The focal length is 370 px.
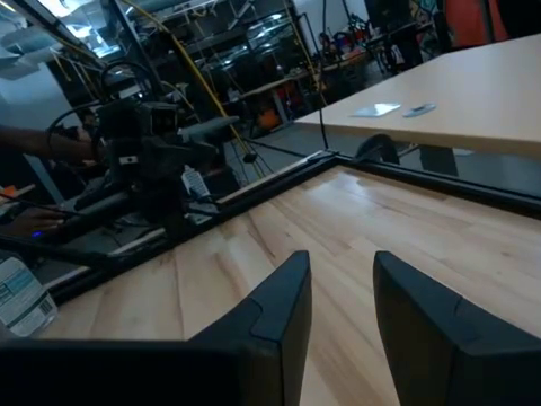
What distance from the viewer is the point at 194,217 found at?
0.79 metres

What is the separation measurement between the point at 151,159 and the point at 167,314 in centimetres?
22.5

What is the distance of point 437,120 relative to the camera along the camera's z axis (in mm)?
673

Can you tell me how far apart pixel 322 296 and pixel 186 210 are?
0.44 metres

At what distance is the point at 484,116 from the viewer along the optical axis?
58.8 centimetres

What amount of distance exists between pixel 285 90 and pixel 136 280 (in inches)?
187.27

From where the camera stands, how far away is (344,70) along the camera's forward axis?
13.580ft

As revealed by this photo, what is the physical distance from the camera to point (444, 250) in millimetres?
381

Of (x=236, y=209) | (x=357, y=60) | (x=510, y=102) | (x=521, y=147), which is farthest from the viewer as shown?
(x=357, y=60)

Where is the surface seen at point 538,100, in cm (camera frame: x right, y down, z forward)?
(43.1, -16.5, 54.7)

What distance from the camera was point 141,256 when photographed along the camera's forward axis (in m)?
0.75

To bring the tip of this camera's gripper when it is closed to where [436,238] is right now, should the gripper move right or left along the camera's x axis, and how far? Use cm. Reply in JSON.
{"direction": "right", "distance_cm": 17.2}

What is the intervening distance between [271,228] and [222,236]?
4.43 inches

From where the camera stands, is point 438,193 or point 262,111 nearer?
point 438,193

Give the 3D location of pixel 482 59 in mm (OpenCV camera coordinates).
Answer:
(632, -429, 1029)

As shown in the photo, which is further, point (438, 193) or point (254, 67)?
point (254, 67)

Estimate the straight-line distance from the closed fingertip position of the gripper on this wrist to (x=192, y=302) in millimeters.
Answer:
447

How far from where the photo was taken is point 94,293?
70.4cm

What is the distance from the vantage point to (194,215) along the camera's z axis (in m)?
0.79

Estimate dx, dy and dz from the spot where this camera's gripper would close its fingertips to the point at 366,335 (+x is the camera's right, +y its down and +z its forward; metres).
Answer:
(0.067, 0.101, 0.215)

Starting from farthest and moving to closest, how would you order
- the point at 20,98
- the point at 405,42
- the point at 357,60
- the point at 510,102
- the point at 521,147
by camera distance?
the point at 20,98, the point at 357,60, the point at 405,42, the point at 510,102, the point at 521,147

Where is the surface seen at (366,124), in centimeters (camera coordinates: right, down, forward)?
(23.2, -18.8, 86.1)

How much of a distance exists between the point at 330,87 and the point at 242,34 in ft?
5.09

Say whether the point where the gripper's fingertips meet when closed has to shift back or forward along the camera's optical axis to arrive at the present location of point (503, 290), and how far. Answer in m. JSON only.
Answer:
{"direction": "forward", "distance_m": 0.190}

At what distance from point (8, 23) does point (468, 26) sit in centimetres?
499.2

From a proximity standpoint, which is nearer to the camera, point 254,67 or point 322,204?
point 322,204

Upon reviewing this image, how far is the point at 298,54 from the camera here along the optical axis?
197.50 inches
